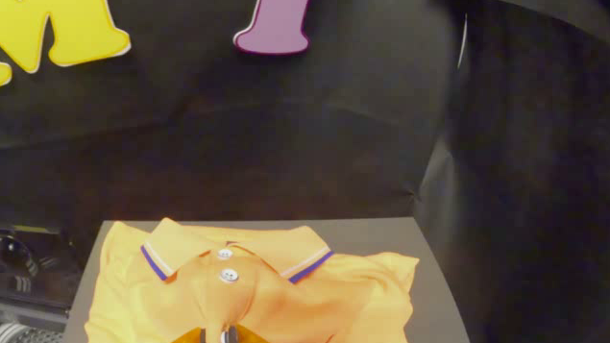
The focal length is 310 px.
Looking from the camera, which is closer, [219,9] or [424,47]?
[219,9]

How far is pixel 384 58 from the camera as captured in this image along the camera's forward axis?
541mm

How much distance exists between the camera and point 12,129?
0.42 metres

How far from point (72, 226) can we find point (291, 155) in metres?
0.62

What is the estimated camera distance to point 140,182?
62.3 cm

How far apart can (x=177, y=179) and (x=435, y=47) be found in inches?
25.27

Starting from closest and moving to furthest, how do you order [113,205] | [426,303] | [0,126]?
[426,303], [0,126], [113,205]

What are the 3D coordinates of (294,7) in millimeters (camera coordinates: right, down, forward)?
(4, -330, 470)

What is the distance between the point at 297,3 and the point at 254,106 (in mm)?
249

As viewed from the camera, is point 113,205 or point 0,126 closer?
point 0,126

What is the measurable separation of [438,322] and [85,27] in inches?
27.01

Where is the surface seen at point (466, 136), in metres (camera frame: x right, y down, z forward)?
(0.321, -0.085, 0.540)

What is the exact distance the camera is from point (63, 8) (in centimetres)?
32.2

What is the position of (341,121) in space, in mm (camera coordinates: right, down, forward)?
(79, -118, 635)

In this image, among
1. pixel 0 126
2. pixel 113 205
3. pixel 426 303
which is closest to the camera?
pixel 426 303

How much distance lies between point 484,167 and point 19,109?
89.4 cm

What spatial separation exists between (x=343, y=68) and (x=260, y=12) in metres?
0.19

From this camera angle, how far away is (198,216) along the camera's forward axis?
2.447ft

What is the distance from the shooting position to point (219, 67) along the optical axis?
0.52 m

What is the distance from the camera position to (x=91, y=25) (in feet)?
1.21

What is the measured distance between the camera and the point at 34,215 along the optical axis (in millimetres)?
576

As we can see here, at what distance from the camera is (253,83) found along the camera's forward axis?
1.828 feet
